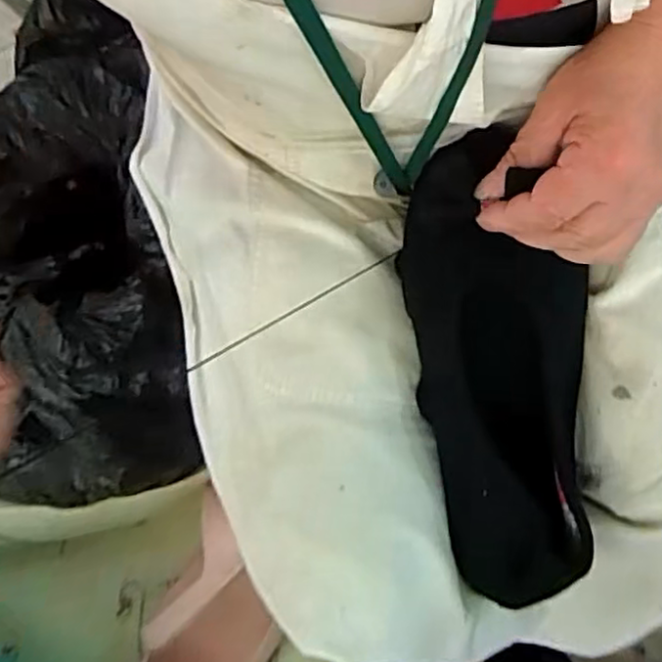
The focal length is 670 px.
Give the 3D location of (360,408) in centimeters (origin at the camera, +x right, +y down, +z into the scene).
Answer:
(1.9, 4.0, 38.9)

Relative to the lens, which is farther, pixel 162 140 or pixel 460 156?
pixel 162 140

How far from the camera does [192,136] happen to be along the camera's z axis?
0.450 m

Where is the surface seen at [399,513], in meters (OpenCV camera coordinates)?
(0.040, 0.094, 0.384)

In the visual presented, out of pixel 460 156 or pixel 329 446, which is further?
pixel 329 446

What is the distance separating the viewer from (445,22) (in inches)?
8.75

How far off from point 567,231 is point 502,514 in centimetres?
15.4

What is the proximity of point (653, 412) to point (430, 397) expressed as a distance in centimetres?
12.2

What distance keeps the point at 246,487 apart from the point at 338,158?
0.641ft

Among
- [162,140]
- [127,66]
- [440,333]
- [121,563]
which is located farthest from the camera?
[121,563]

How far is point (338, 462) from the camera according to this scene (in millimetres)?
386

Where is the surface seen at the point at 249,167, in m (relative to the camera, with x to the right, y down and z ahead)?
(-0.047, -0.100, 0.415)

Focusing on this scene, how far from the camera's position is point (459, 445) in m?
0.377

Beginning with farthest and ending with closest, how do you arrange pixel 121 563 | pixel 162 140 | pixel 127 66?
1. pixel 121 563
2. pixel 127 66
3. pixel 162 140

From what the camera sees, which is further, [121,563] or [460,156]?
[121,563]

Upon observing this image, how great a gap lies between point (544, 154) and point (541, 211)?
37 millimetres

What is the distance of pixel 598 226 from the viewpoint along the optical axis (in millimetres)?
293

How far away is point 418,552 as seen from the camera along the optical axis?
0.384 meters

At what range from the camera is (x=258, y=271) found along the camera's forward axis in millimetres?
421

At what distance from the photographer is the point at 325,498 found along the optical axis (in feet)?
1.262

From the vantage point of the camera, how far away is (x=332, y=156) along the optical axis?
38.4cm

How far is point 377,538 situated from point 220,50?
0.834ft

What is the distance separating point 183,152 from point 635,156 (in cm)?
29.0
